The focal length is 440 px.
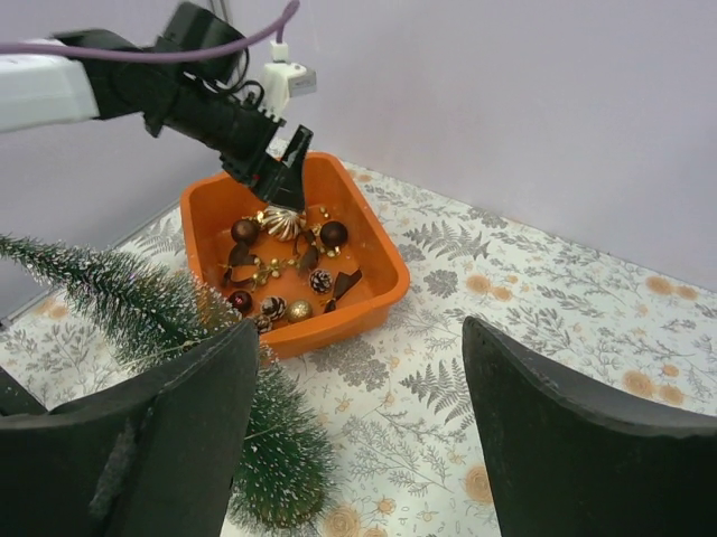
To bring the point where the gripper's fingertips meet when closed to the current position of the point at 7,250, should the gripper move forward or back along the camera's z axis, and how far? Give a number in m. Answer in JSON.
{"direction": "forward", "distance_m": 0.095}

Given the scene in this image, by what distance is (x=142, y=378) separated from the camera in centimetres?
9.2

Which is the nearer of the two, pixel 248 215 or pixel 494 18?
pixel 494 18

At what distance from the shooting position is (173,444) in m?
0.081

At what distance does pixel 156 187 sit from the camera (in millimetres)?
923

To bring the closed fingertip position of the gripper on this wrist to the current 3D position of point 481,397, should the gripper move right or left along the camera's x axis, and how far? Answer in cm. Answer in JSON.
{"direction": "right", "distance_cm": 3.5}

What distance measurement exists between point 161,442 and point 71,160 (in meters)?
0.859

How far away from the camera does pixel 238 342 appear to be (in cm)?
12.2

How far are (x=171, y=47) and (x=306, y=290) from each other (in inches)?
15.76

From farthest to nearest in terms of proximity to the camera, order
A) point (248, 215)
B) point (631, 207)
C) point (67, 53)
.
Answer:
point (248, 215) → point (631, 207) → point (67, 53)

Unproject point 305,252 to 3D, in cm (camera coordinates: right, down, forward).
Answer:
(-10.1, -3.7, 77.0)

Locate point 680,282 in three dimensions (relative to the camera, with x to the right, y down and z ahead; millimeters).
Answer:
(519, 15, 709)

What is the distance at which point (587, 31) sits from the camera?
0.563 meters

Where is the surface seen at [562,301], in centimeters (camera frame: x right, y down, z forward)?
(31.7, 4.5, 69.3)

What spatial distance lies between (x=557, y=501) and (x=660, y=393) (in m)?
0.638

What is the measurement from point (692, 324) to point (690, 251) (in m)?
0.114

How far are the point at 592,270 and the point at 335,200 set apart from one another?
1.507 ft

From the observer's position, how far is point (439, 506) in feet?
1.647

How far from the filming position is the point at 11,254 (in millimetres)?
247

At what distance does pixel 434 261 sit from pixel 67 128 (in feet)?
2.174

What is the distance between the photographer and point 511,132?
2.340ft

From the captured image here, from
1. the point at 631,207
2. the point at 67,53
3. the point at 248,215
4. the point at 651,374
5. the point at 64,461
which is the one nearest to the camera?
the point at 64,461

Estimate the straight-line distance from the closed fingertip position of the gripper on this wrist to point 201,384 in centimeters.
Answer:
6.4

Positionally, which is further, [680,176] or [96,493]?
[680,176]

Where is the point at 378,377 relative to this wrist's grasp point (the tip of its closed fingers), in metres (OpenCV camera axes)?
(0.023, 0.127, 0.467)

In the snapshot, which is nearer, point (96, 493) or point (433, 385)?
point (96, 493)

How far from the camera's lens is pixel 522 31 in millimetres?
605
